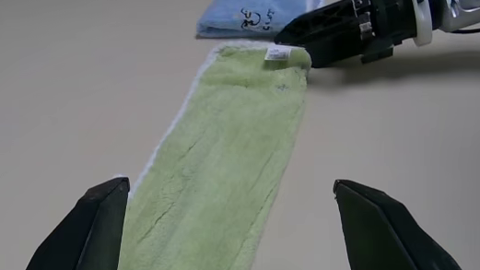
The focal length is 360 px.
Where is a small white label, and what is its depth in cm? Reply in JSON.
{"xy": [276, 52], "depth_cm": 40.3}
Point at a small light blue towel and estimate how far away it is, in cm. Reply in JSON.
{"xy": [252, 5], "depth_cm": 49.5}
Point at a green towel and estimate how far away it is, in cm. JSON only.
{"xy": [203, 197], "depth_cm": 26.4}
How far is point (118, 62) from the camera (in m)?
0.504
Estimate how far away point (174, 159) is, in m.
0.309
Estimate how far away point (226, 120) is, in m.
0.347
